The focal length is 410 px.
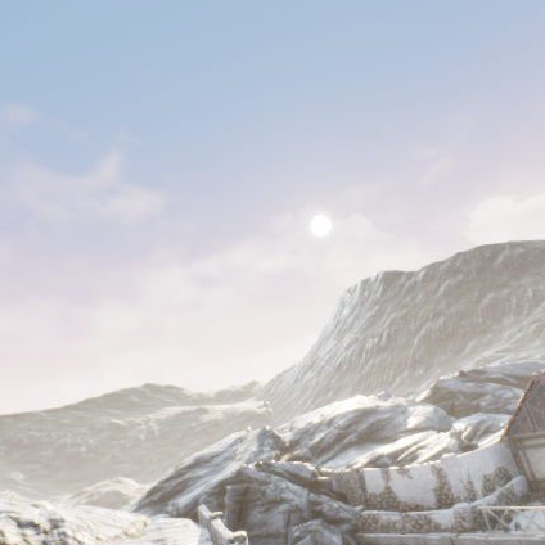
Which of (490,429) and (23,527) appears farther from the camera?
(490,429)

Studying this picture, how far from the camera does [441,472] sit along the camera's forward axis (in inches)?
805

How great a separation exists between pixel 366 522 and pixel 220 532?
29.8ft

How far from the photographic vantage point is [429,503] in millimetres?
20792

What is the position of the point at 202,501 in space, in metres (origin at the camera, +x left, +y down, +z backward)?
(4.35, 14.76, -26.39)

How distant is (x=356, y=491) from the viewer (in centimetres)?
2409

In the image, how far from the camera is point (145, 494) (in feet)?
111

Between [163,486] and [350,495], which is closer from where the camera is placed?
[350,495]

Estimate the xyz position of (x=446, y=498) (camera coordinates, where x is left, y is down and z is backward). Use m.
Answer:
(-8.86, 11.47, -20.15)

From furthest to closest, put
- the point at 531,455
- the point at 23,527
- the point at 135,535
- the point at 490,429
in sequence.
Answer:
1. the point at 490,429
2. the point at 135,535
3. the point at 531,455
4. the point at 23,527

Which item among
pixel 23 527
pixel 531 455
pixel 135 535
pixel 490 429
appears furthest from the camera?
pixel 490 429

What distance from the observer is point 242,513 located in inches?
967

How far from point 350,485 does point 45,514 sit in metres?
16.6

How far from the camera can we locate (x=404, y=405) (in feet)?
125

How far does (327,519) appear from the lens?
2314cm

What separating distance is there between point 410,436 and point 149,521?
19.8 metres

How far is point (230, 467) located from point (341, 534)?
33.4 feet

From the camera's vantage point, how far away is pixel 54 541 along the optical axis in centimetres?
1838

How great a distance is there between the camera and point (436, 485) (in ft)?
67.6

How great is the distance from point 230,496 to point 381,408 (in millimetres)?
18353

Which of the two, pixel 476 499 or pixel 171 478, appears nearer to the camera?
pixel 476 499

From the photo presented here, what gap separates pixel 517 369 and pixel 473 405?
6937 millimetres

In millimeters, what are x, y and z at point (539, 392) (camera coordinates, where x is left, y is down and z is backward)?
(-14458, 6576, -21324)
